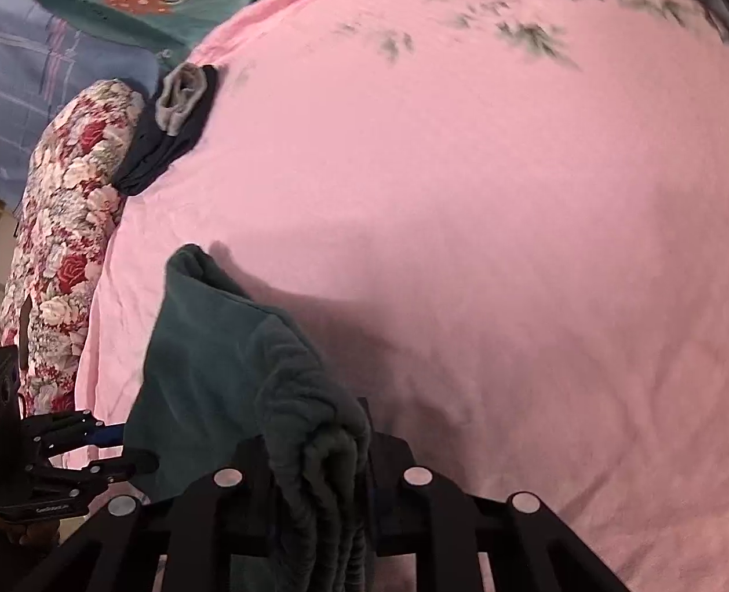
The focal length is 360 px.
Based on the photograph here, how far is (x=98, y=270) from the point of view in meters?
0.527

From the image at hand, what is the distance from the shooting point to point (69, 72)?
1.599 ft

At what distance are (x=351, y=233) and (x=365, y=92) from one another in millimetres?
117

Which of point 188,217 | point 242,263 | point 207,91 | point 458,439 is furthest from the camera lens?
point 207,91

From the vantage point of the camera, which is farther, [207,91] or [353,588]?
[207,91]

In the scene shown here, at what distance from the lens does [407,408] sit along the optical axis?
0.142 metres

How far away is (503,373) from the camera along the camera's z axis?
4.93 inches

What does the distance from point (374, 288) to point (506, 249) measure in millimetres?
66

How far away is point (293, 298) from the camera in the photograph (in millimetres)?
203

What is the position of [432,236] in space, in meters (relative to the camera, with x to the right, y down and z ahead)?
(0.032, -0.028, 0.163)

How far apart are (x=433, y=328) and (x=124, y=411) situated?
0.336m

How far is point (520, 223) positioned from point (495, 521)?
116 mm

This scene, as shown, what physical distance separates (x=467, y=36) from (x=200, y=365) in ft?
0.924

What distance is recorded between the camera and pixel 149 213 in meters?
0.424

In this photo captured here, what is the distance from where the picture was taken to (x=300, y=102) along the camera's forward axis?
0.891 ft

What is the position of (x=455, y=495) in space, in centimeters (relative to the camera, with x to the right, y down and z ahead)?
(2.2, 4.4, 7.0)

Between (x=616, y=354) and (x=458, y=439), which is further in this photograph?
(x=458, y=439)

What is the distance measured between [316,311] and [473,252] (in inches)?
3.44

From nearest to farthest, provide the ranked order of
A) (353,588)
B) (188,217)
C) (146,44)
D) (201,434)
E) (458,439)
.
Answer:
(353,588)
(458,439)
(201,434)
(188,217)
(146,44)

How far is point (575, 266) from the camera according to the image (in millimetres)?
121

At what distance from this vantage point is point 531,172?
0.469 ft

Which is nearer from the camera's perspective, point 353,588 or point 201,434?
point 353,588

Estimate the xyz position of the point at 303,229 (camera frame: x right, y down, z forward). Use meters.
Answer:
(-0.037, -0.042, 0.217)
